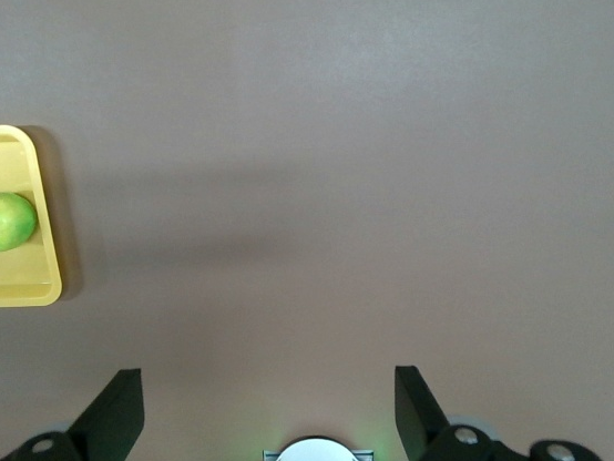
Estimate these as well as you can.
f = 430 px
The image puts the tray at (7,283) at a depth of 64.3 cm.
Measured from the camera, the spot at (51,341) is 67.6 cm away.
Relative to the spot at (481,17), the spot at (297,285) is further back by 10.7 cm.
